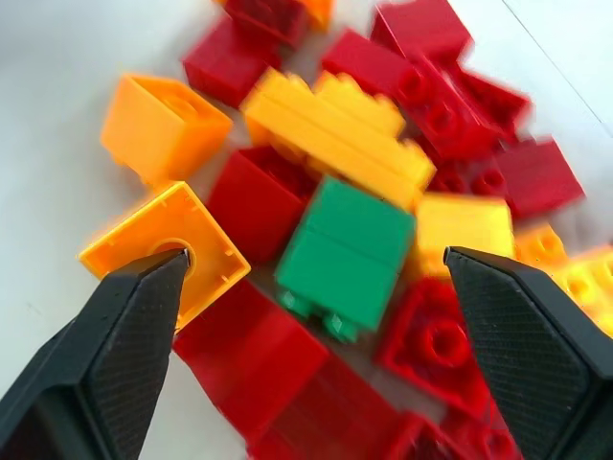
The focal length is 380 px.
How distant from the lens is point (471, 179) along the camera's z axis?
13.6 cm

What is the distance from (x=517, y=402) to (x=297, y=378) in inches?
2.08

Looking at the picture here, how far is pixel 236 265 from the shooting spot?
107mm

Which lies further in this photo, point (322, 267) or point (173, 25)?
point (173, 25)

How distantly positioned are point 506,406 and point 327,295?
0.05m

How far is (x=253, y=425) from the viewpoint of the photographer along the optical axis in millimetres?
97

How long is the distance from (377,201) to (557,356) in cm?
6.5

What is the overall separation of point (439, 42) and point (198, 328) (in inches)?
5.36

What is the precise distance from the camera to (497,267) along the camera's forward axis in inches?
3.12

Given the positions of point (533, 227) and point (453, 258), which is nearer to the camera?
point (453, 258)

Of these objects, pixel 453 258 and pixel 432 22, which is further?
pixel 432 22

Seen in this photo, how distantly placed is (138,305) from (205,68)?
0.349ft

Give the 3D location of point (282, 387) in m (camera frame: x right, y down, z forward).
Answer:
(-0.005, 0.042, 0.101)

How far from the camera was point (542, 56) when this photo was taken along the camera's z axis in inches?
6.96

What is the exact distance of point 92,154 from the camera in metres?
0.14

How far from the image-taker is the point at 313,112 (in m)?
0.13

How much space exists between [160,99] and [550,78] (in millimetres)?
171

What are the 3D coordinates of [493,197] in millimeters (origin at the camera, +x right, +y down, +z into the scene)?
(68, -11, 133)

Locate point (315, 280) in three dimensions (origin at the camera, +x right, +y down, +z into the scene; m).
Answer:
(0.004, 0.015, 0.109)

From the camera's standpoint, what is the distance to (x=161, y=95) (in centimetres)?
12.8

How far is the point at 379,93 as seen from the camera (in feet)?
0.45
